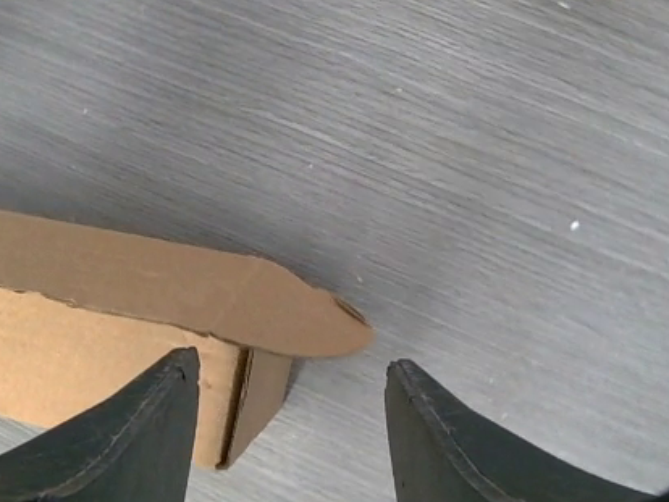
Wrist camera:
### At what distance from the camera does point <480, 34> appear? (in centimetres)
27 cm

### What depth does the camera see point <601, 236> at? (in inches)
11 in

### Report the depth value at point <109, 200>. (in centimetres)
28 cm

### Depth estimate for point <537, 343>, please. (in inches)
11 in

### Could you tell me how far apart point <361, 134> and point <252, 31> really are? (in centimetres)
7 cm

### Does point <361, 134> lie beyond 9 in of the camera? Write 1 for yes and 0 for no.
1

